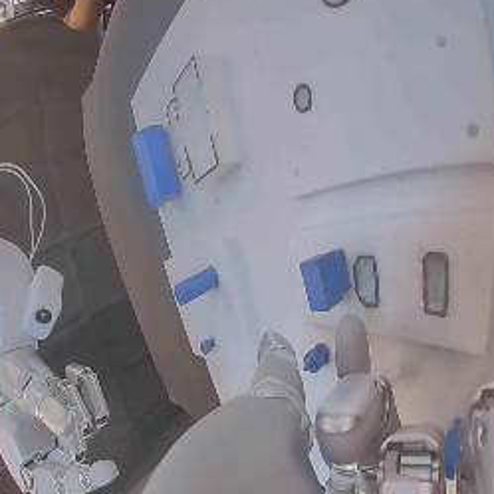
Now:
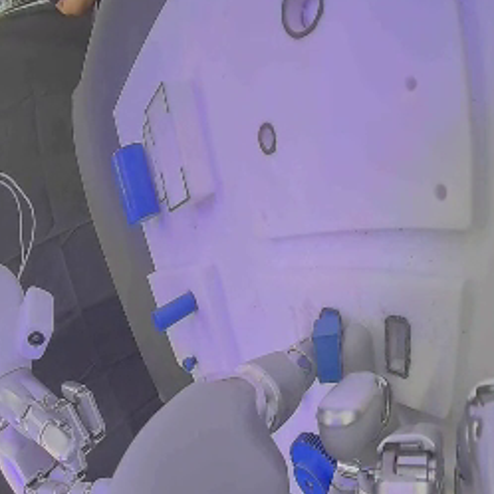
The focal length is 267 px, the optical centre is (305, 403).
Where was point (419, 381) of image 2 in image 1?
[457, 319]
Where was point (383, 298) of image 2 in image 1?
[420, 238]
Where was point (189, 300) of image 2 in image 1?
[210, 275]
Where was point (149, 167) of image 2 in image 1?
[172, 147]
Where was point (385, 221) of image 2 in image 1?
[421, 162]
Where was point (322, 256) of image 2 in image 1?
[355, 208]
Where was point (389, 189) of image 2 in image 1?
[424, 132]
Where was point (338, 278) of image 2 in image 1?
[373, 224]
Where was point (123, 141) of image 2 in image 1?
[143, 126]
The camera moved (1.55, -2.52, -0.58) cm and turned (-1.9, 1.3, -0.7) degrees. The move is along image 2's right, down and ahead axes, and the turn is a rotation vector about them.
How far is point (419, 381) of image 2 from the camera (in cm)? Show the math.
In image 1: (457, 319)
Lens distortion: too large to triangulate
Estimated depth ≈ 11.3 cm
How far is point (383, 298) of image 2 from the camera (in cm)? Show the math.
In image 1: (420, 238)
Lens distortion: too large to triangulate
Estimated depth ≈ 10.6 cm
